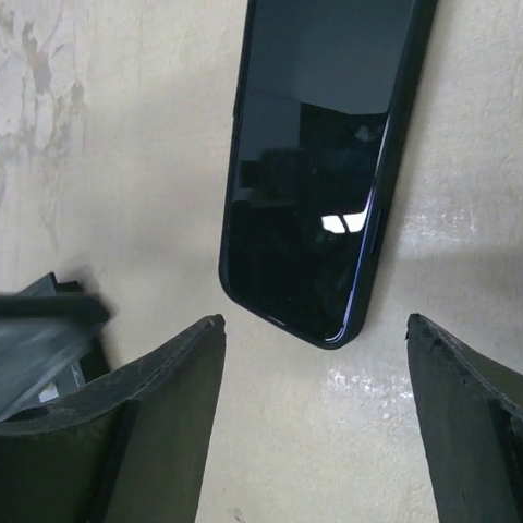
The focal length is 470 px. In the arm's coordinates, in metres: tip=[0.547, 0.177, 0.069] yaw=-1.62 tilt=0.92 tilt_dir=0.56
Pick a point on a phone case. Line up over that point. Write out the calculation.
Phone case: pixel (372, 245)
Spot straight below the gripper: (388, 323)
Gap right in the image ~ -0.001 m
Gap up in the image ~ 0.031 m
Image right, in the arm's axes = (cos(yaw), sin(yaw)) = (cos(-1.62), sin(-1.62)) = (-0.049, -0.999)
Image up, in the arm's axes = (-sin(yaw), cos(yaw)) = (0.999, -0.049)
Move = gap right * image right + gap up * image up = -0.001 * (-0.049, -0.999) + 0.031 * (0.999, -0.049) = (0.031, -0.001) m
Target = tip + move = (0.547, 0.177) + (0.031, -0.001) = (0.578, 0.176) m
Distance to move = sqrt(0.031**2 + (-0.001)**2) = 0.031 m
Lined up before the move (within 0.02 m)? 0.031 >= 0.02, so no
